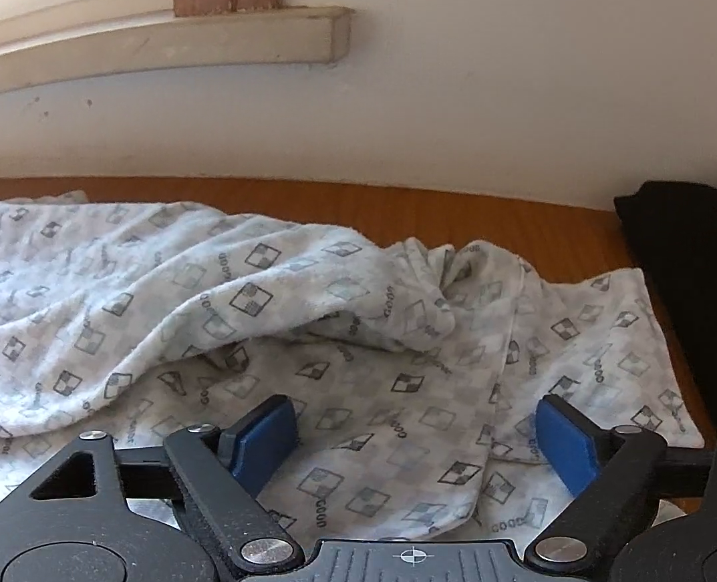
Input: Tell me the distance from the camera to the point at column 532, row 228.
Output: 28.2 cm
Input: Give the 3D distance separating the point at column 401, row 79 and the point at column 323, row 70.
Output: 5.0 cm
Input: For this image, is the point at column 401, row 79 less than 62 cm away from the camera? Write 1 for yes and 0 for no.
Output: 1
